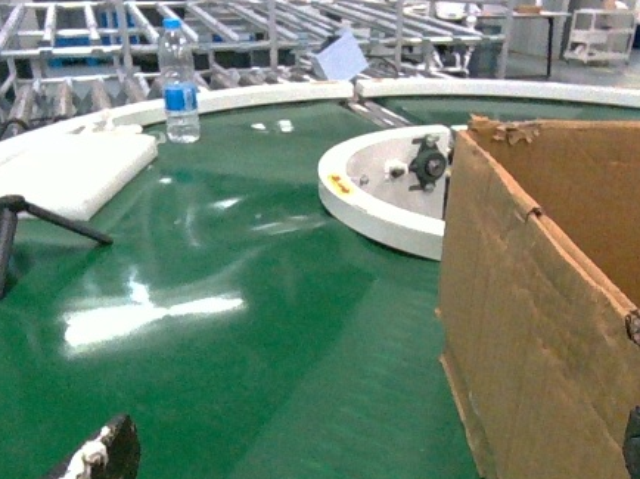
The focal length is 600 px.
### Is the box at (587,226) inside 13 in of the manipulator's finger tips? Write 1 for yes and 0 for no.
0

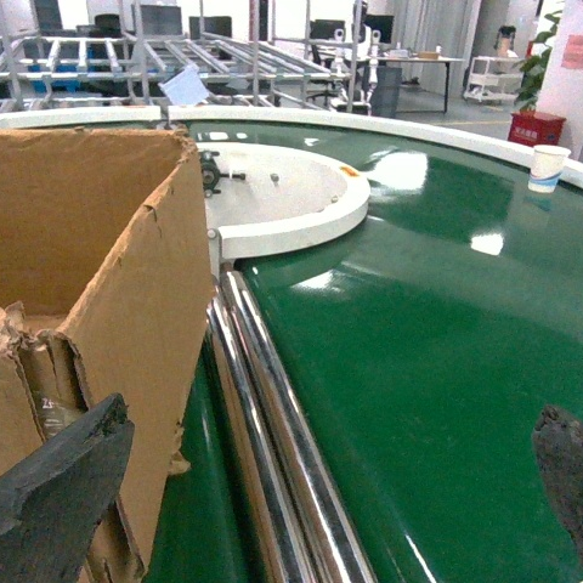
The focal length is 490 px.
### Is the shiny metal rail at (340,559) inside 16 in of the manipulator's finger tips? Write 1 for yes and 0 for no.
1

